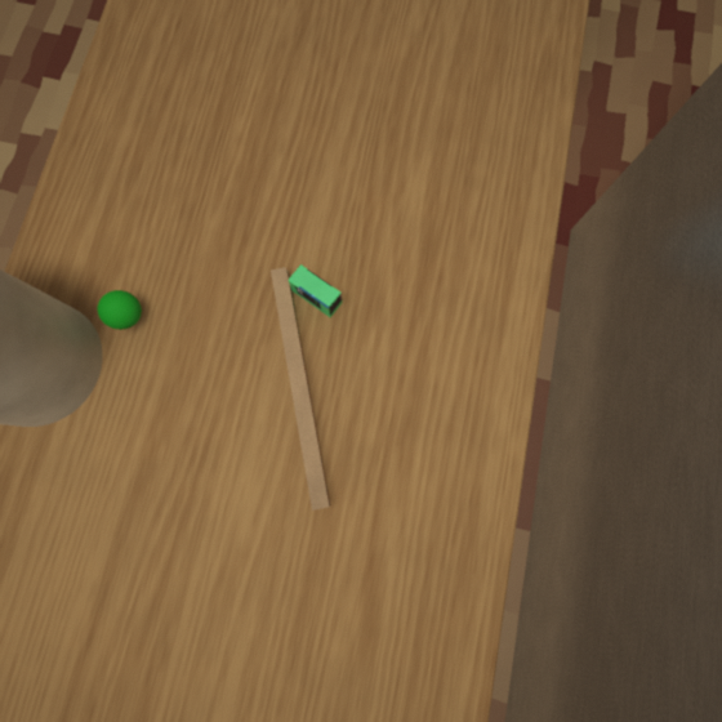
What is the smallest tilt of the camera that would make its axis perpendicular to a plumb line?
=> 78°
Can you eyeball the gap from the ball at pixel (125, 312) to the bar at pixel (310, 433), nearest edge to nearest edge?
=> 136 millimeters
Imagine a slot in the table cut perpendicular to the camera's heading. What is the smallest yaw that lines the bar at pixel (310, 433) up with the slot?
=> 79°
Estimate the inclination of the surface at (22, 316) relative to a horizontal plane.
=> 90°
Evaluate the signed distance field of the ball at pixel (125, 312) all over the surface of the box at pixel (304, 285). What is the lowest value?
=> 152 millimeters
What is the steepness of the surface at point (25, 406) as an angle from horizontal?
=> 90°
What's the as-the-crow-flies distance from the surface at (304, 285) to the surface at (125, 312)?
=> 177 millimeters
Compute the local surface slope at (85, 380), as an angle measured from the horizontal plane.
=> 90°
